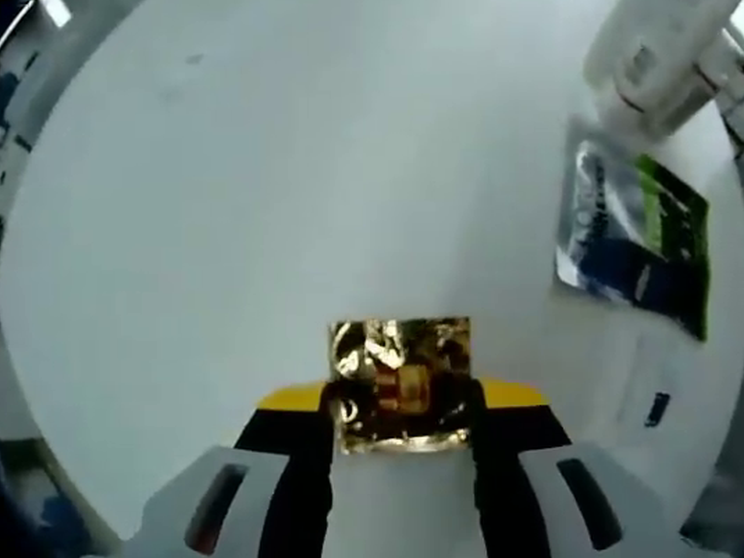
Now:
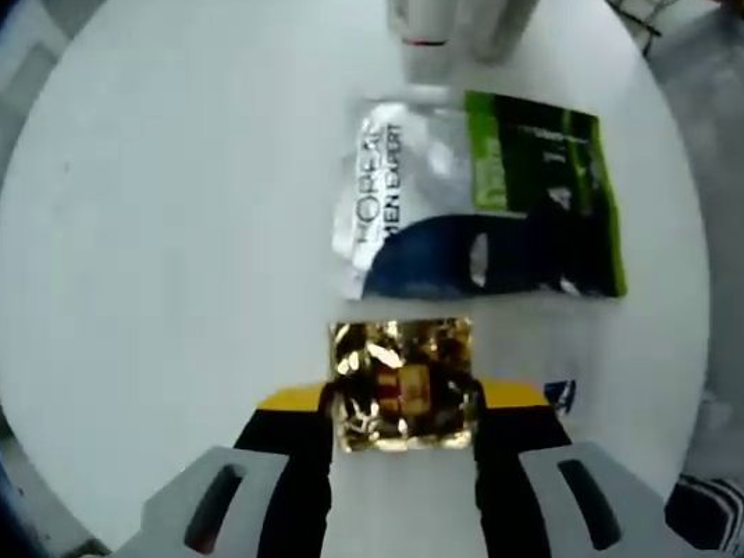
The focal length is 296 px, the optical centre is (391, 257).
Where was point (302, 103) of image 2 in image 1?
[530, 108]
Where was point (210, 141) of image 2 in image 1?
[437, 99]
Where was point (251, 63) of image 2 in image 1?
[472, 49]
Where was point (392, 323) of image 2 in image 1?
moved
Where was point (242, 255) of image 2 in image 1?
[471, 216]
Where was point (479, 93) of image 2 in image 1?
[648, 159]
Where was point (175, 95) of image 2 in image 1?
[383, 41]
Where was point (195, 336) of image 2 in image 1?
[388, 280]
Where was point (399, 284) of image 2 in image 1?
[597, 284]
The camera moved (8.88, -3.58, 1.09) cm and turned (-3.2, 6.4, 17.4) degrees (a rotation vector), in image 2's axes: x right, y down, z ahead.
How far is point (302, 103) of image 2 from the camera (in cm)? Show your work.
Match in image 1: (530, 108)
Lens distortion: too large to triangulate
Depth by eye ≈ 14.8 cm
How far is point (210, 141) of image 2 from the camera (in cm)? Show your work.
Match in image 1: (437, 99)
Lens distortion: too large to triangulate
Depth by eye ≈ 14.4 cm
